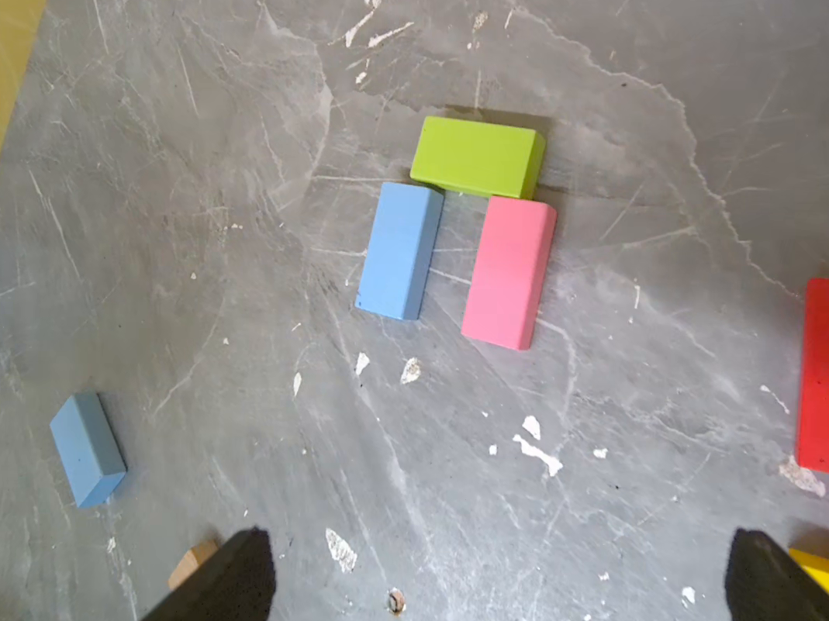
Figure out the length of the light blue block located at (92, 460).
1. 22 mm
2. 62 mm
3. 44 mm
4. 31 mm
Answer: 2
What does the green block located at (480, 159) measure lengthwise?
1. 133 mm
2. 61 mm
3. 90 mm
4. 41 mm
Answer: 2
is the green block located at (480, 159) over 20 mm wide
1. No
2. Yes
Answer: 2
